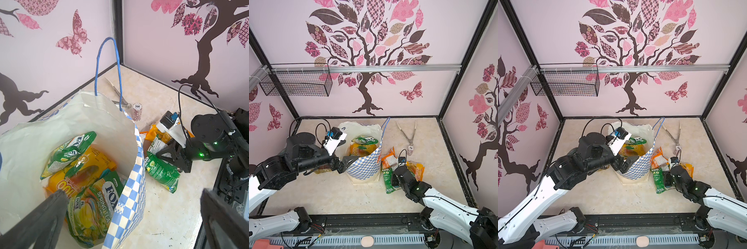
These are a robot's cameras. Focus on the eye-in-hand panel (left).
(1) Left or right of the gripper: the paper bag near x=33, y=150?
A) left B) right
Solution: A)
(2) fingertips to the paper bag near x=33, y=150, forward component along the tool axis only?
A) 11.2 cm B) 20.4 cm C) 37.2 cm D) 67.7 cm
Solution: B)
